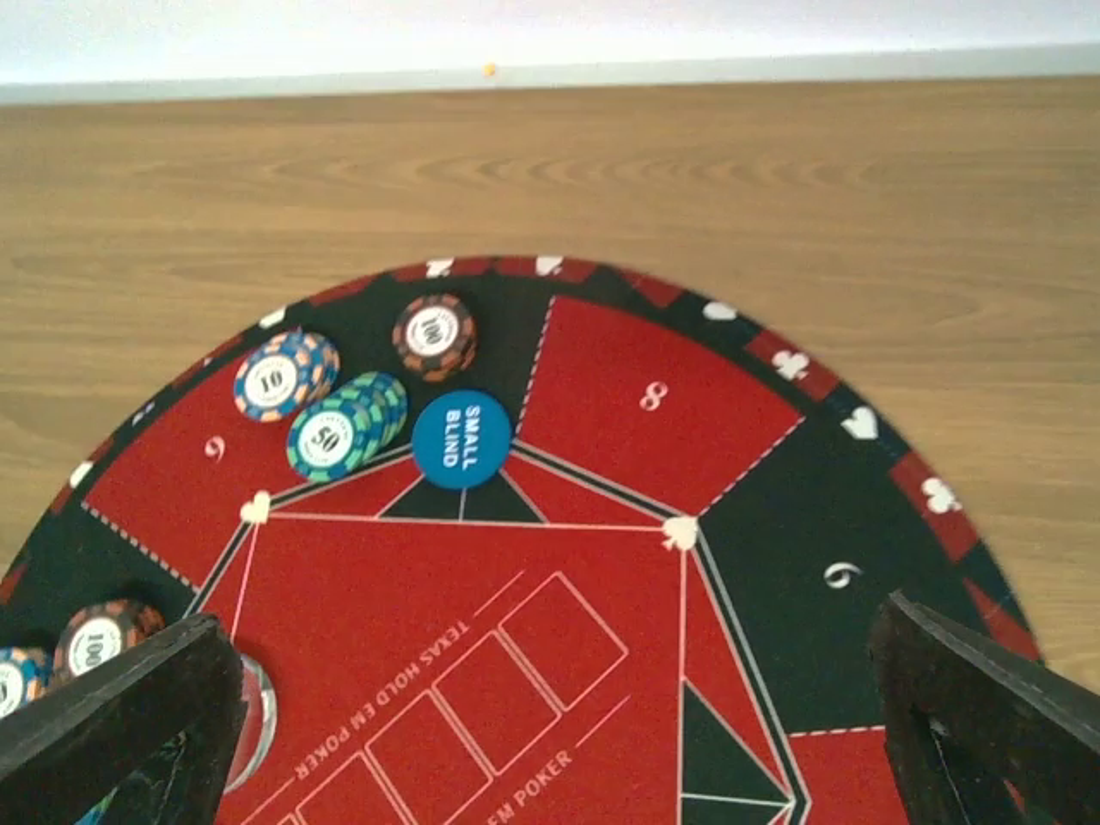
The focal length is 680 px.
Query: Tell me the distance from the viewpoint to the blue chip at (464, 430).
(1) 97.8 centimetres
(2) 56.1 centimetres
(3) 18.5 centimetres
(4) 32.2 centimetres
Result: 4
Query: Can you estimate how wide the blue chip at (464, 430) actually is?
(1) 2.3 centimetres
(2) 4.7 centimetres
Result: 2
